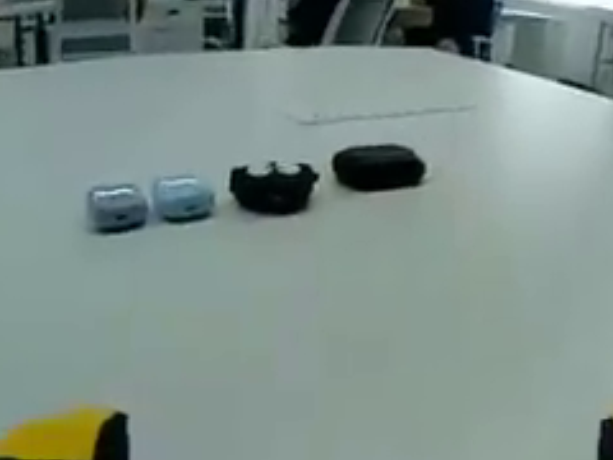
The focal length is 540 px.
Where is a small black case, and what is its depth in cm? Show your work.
Position in the image: (369, 169)
Opposite edges: (333, 168), (425, 168)
Apparent size = 425 - 333 = 92 px
Actual size ≈ 8.9 cm
Distance = focal length × actual size / apparent size = 540 × 8.9 / 92 = 52.2 cm
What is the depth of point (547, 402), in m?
0.251
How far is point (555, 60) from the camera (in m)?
4.981
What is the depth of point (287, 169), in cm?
45.1
